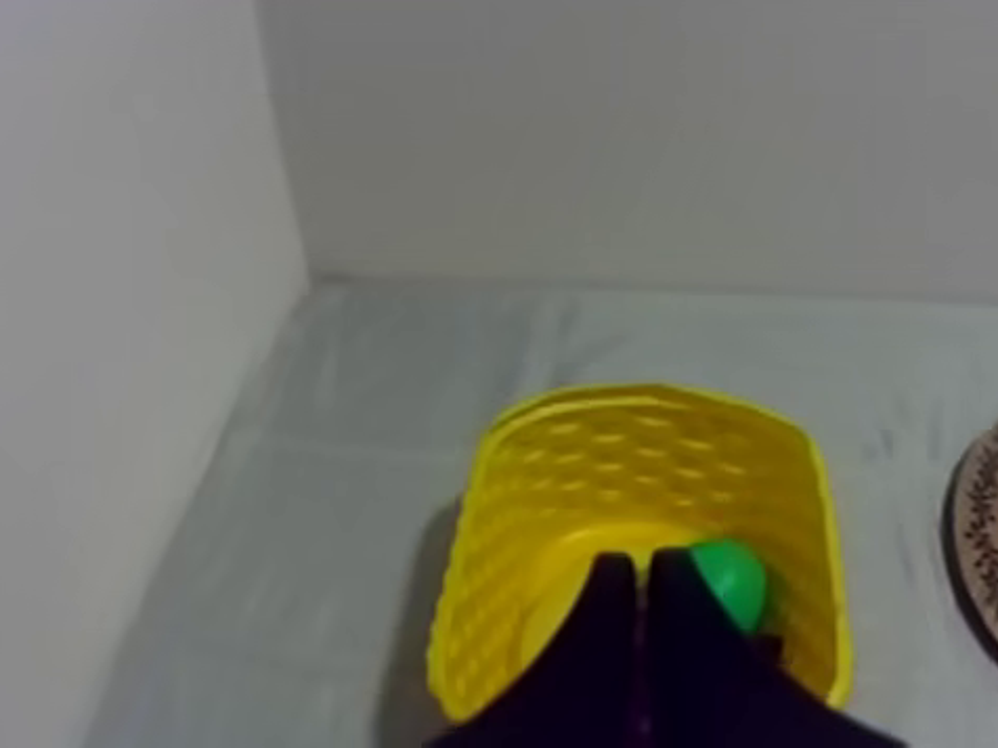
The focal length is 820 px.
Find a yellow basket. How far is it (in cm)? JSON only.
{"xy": [632, 462], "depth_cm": 48.1}
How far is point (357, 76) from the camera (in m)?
0.62
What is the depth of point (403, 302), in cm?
69.8
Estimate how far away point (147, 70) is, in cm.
44.1
